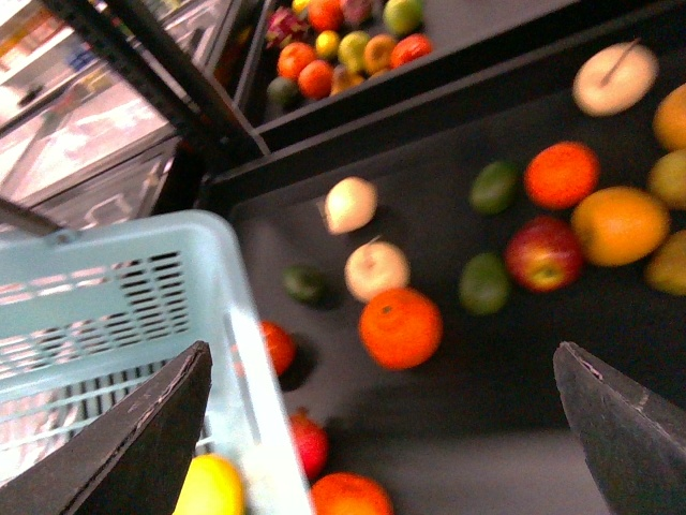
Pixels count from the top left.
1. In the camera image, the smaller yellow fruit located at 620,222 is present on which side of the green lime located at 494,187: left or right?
Right.
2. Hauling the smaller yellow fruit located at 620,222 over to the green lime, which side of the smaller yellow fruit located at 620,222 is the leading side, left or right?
Left.
